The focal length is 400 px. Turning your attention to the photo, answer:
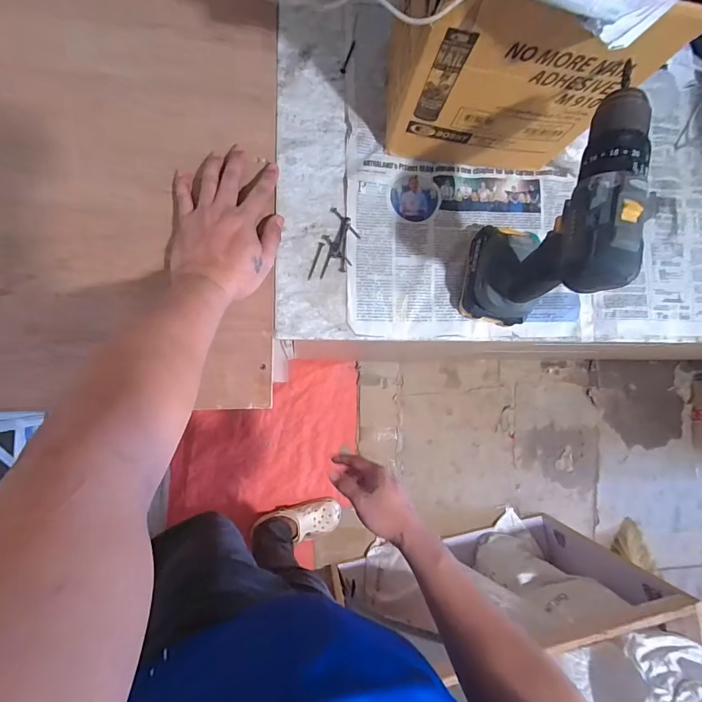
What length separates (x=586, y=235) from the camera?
12.02 inches

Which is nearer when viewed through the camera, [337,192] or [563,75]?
[563,75]

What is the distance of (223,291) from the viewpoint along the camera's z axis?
422 mm

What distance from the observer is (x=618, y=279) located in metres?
0.30

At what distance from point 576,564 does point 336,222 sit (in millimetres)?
1360

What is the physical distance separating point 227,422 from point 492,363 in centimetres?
94.8

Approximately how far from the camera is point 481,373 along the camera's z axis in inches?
55.89

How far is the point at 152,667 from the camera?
0.40m

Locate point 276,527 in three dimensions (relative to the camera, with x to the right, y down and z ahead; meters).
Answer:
(-0.230, 0.542, 1.222)

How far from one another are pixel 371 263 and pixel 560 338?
10.61 inches

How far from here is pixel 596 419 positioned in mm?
1504

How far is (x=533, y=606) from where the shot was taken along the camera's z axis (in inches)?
39.93

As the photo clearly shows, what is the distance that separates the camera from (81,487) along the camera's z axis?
0.19m

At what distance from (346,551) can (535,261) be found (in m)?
1.23

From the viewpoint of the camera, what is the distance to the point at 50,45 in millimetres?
452

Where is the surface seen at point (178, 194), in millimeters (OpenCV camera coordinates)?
(-198, -179, 454)

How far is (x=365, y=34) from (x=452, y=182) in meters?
0.22

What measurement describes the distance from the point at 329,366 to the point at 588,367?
97.8 cm

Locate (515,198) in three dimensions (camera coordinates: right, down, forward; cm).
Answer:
(21.6, -20.0, 52.1)

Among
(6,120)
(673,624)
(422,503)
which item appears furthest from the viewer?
(422,503)

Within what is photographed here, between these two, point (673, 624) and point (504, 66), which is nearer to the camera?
point (504, 66)

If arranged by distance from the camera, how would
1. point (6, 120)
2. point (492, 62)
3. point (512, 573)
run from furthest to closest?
point (512, 573)
point (6, 120)
point (492, 62)

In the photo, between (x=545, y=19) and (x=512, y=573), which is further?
(x=512, y=573)
